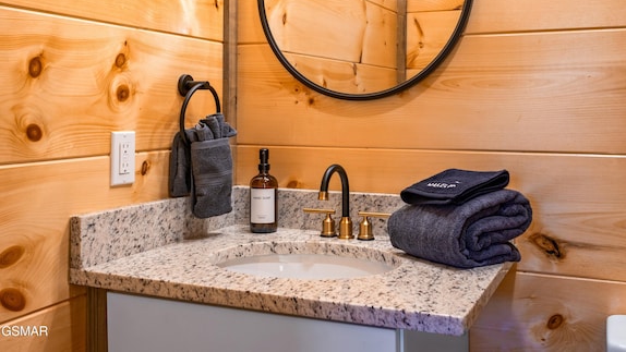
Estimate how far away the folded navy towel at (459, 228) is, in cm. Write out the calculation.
Edges: (389, 241), (531, 220)
True size ~ 29.0 cm
Size in the image = sqrt((531 - 389)**2 + (241 - 220)**2) = 144 px
Focal length ~ 590 px
Distance from the camera = focal length * true size / size in the image = 590 * 29.0 / 144 = 118.8 cm
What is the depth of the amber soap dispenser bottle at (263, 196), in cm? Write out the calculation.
Edges: (263, 148), (263, 233)
True size ~ 21.9 cm
Size in the image = 233 - 148 = 85 px
Distance from the camera = focal length * true size / size in the image = 590 * 21.9 / 85 = 152.0 cm
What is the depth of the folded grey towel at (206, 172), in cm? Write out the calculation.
Edges: (209, 115), (204, 218)
True size ~ 24.8 cm
Size in the image = sqrt((209 - 204)**2 + (218 - 115)**2) = 103 px
Distance from the camera = focal length * true size / size in the image = 590 * 24.8 / 103 = 142.1 cm
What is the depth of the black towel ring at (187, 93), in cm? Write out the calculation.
Edges: (184, 74), (184, 139)
True size ~ 16.0 cm
Size in the image = 139 - 74 = 65 px
Distance from the camera = focal length * true size / size in the image = 590 * 16.0 / 65 = 145.2 cm
